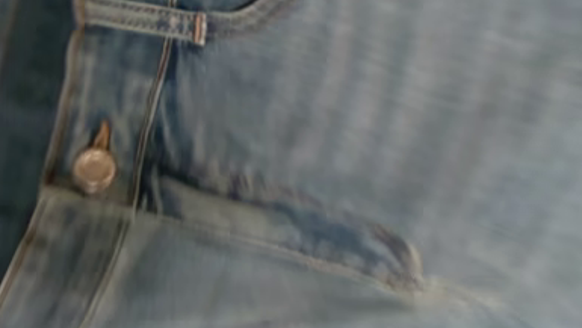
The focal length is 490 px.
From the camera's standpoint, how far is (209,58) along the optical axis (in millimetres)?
234

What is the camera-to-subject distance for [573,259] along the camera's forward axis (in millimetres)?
273

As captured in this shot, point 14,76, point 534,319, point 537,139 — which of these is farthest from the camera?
point 534,319

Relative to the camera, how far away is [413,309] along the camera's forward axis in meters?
0.27

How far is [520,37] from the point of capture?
0.792 feet

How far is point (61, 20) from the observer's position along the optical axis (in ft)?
0.74

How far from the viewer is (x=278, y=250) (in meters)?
0.26

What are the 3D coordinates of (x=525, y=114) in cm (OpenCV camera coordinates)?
(12.3, -2.6, 25.1)

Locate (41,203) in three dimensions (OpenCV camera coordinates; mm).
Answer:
(-119, 19, 243)

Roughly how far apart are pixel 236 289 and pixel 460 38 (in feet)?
0.56

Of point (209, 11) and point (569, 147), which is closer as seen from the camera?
point (209, 11)

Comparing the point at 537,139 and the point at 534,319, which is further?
the point at 534,319

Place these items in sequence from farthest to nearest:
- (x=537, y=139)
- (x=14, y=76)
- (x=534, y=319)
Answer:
(x=534, y=319)
(x=537, y=139)
(x=14, y=76)

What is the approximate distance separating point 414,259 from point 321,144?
0.277ft

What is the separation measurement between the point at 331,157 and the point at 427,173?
5.1 centimetres

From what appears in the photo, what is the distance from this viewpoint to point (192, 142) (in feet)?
0.80

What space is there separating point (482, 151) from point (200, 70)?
0.15 metres

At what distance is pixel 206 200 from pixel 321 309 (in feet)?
0.28

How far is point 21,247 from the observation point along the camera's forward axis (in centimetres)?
24.6

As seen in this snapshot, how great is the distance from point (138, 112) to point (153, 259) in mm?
74

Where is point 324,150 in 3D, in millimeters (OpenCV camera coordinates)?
(17, -6, 248)

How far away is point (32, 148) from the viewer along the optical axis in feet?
0.78
